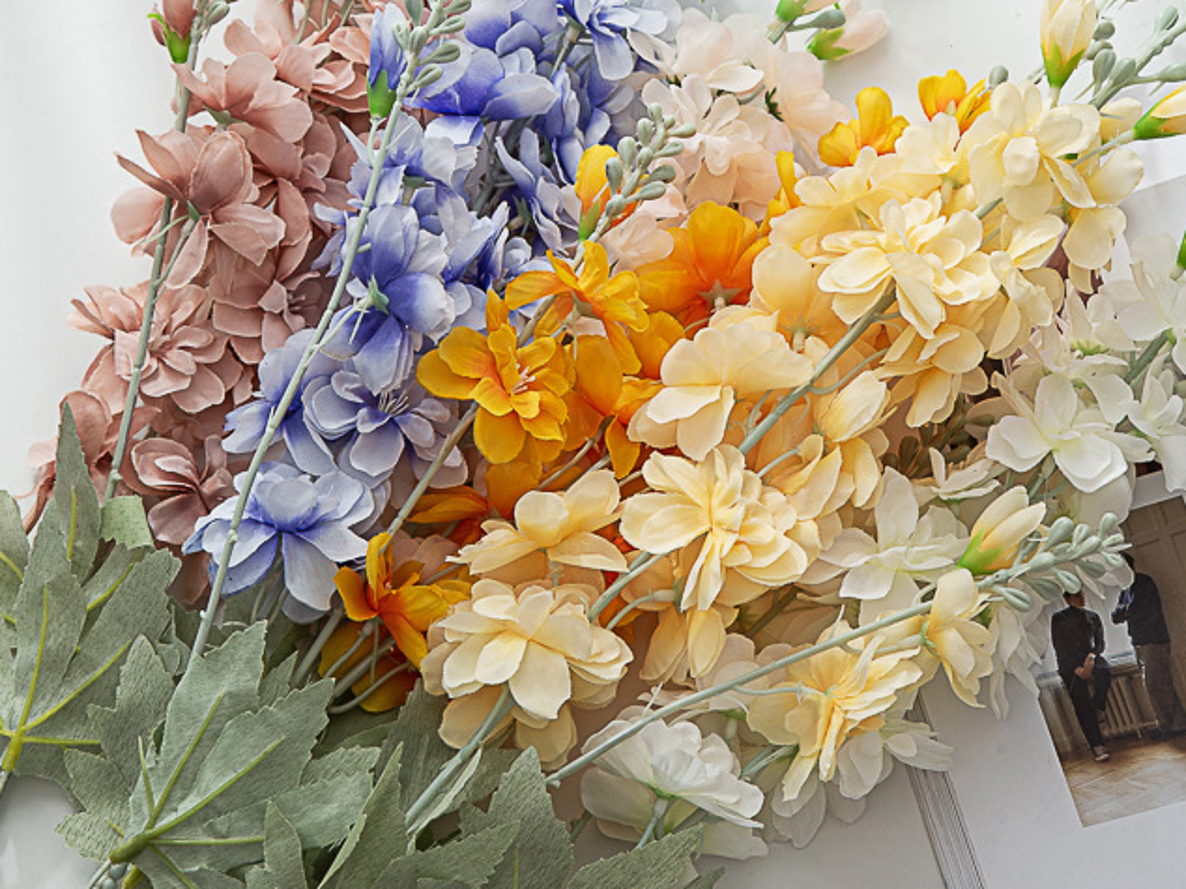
Could you tell me how far apart the pink flower cluster at pixel x=270, y=143 and the cream flower cluster at pixel x=850, y=423 really are? Answer: approx. 7.3 inches
In three-dimensional space, how far apart are the blue flower cluster at pixel x=457, y=212 and the interior room photo at pixel x=1132, y=706? Answer: approx. 9.6 inches
Find the depth of the cream flower cluster at pixel x=850, y=423. Answer: approx. 23.6 inches
Give me the depth of the pink flower cluster at pixel x=270, y=143. Answer: approx. 25.1 inches
